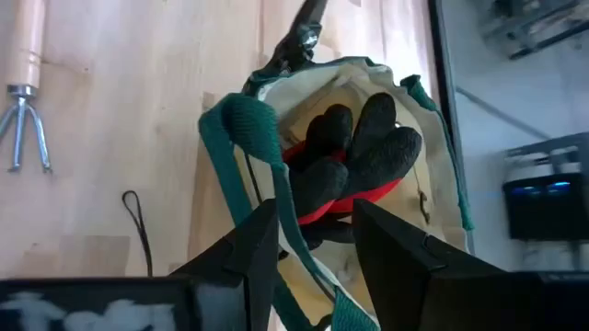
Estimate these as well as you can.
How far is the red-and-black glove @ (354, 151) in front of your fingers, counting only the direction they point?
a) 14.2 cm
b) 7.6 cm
b
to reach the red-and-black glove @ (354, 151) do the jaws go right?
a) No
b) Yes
b
